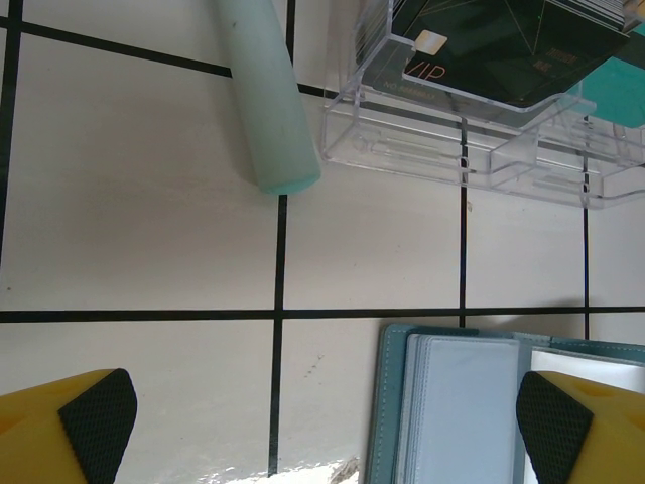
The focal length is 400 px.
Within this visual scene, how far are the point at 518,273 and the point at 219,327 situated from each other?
16.7cm

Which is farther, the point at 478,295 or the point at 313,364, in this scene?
the point at 478,295

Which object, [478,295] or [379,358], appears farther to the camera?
[478,295]

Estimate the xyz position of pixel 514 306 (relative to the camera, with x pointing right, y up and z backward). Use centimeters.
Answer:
(10.9, -3.5, -22.2)

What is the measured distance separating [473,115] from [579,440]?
0.483 feet

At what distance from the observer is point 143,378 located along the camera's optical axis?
0.483ft

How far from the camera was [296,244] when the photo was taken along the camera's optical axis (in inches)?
6.83

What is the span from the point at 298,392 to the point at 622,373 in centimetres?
16.2

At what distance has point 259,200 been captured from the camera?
0.550 ft

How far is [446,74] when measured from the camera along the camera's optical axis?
0.158 metres

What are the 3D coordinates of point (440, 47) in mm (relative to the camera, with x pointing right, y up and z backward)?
(45, 73, -147)

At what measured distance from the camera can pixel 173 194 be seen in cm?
15.5

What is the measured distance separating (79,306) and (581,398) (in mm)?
150

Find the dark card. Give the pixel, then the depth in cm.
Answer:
(484, 46), 14.7 cm

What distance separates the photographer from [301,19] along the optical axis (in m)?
0.179

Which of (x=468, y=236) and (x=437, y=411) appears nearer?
(x=437, y=411)

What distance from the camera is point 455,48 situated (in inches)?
5.80

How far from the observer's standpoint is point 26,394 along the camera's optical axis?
7.8cm
